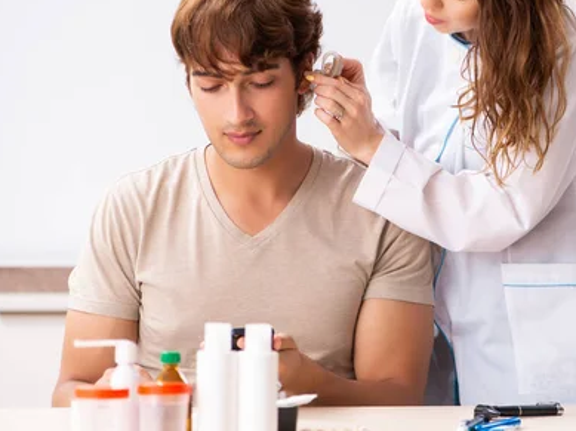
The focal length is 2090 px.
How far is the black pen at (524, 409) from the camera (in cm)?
270.7
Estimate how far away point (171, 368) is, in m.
2.363
